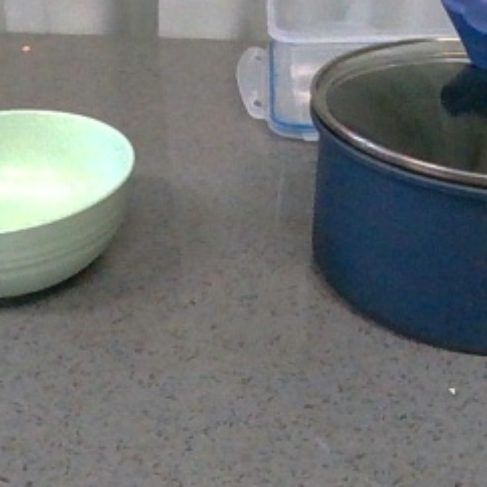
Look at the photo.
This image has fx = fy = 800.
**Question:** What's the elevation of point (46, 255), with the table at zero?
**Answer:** about 3.4 cm

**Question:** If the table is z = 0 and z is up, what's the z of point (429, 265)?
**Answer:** about 4.4 cm

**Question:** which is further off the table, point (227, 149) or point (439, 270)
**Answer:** point (439, 270)

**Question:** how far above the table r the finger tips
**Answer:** about 14.9 cm

